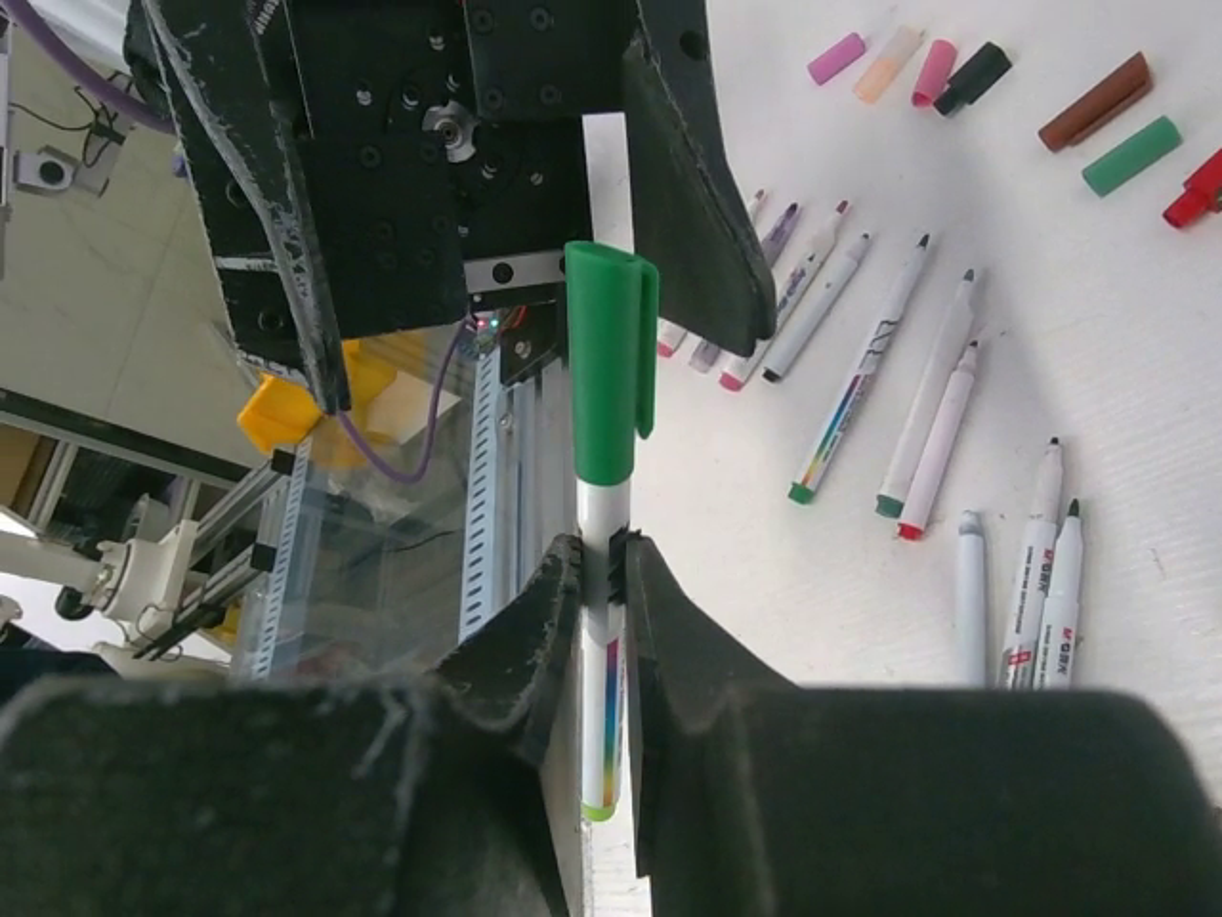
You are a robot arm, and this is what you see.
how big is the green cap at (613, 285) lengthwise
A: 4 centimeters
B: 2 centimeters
A

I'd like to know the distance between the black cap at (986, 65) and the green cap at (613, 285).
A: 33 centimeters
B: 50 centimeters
A

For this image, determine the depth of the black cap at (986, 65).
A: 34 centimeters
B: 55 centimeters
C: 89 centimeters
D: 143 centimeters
A

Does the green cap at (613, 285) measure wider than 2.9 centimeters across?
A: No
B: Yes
A

